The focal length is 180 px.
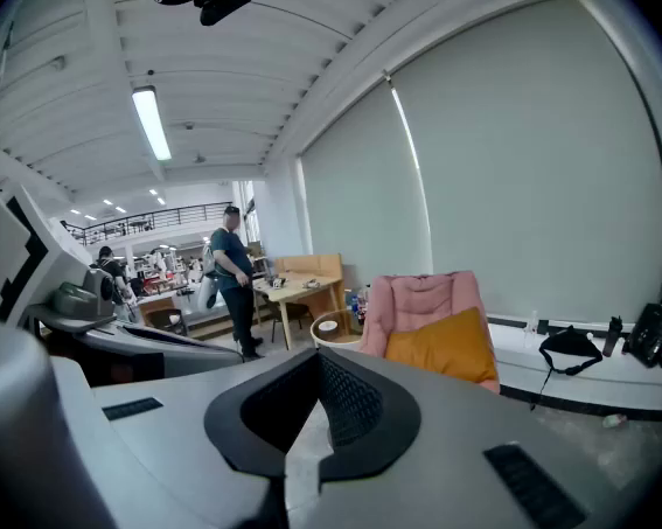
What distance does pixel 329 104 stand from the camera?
155.9 cm

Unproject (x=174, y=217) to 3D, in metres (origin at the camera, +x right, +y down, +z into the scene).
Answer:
(-3.801, -1.129, 3.349)

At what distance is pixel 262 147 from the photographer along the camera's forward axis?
2544 mm

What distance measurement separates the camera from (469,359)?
0.541 metres

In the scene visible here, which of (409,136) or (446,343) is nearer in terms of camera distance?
(446,343)

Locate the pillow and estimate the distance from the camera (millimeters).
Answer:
(446, 345), 660 millimeters

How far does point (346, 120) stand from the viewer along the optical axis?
1658 mm

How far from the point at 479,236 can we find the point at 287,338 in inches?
70.64

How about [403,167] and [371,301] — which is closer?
[371,301]

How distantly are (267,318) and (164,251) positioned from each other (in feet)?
9.644

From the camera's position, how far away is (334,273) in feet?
6.645

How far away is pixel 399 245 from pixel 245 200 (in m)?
4.375

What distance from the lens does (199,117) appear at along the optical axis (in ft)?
4.564

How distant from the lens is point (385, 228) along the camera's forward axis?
1.640m

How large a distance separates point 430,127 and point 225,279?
228.0cm

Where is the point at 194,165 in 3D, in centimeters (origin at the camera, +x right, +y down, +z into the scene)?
(-230.0, -167.9, 227.7)

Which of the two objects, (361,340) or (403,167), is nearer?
(361,340)

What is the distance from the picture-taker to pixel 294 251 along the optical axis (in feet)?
9.184
